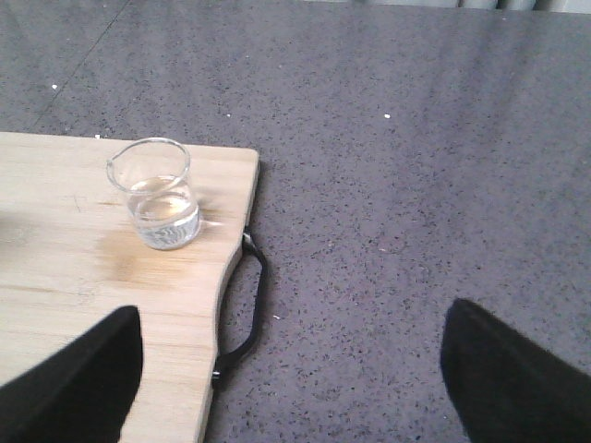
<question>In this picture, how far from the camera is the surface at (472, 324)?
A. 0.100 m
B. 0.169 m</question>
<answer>A</answer>
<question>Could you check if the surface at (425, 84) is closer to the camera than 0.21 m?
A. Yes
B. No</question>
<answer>B</answer>
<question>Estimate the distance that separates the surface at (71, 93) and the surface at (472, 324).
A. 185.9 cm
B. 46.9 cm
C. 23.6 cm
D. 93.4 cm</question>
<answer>B</answer>
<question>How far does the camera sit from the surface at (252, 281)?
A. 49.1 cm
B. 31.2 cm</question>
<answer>B</answer>
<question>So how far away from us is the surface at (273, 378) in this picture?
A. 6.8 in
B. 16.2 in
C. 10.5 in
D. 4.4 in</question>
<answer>C</answer>
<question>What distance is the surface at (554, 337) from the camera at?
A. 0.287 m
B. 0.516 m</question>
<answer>A</answer>
